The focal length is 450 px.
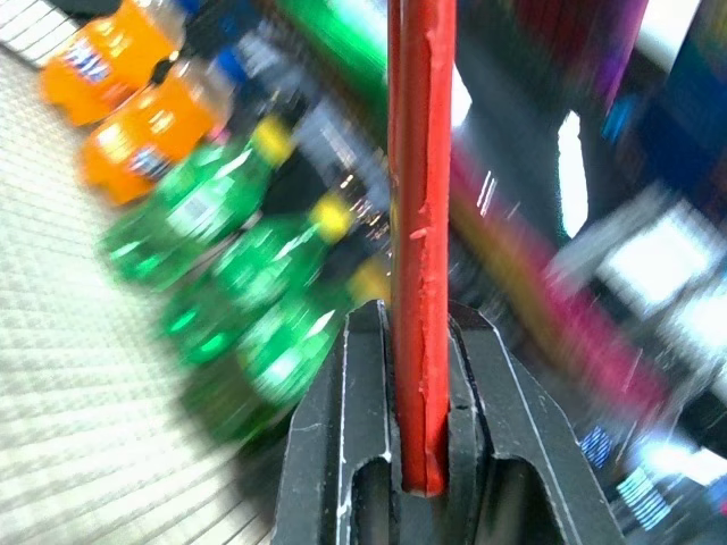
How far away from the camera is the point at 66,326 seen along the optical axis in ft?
0.812

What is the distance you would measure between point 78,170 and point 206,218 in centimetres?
15.5

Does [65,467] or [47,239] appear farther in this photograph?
[47,239]

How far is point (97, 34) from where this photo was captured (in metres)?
0.362

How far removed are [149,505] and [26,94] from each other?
342 millimetres

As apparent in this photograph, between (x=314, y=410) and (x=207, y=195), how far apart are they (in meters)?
0.244

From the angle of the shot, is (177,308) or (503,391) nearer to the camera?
(503,391)

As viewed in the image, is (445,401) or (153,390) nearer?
(445,401)

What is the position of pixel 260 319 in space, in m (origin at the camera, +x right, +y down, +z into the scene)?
(-0.059, 0.030, 0.273)

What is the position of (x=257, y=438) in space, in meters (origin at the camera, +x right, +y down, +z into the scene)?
(-0.060, 0.101, 0.266)

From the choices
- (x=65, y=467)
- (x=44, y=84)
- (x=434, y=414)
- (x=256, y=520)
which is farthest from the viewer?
(x=44, y=84)

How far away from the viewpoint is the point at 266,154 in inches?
11.57

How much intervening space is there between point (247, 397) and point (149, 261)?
11.3cm

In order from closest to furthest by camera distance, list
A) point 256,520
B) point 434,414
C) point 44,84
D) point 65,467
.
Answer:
point 434,414 < point 65,467 < point 256,520 < point 44,84

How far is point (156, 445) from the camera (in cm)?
25.3

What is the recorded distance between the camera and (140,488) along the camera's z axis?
8.85 inches

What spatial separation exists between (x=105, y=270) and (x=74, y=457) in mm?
141

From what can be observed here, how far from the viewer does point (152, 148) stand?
1.090 feet

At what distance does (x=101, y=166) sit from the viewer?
0.329m

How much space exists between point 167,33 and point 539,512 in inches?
17.29

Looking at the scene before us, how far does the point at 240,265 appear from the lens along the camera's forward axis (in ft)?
0.916

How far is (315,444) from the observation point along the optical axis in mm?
61

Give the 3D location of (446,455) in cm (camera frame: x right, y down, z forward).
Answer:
(1.2, 2.6, 6.2)
